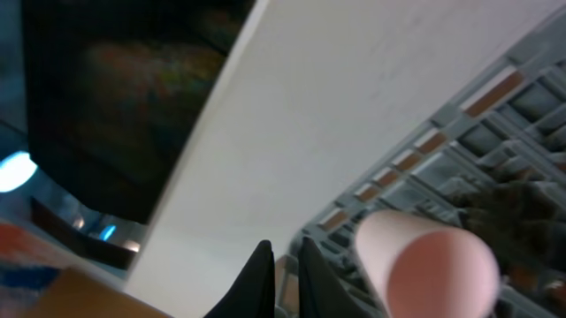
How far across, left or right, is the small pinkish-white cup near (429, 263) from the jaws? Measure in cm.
right by 9.2 centimetres
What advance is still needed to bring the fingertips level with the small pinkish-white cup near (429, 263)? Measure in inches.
about 2.4 inches
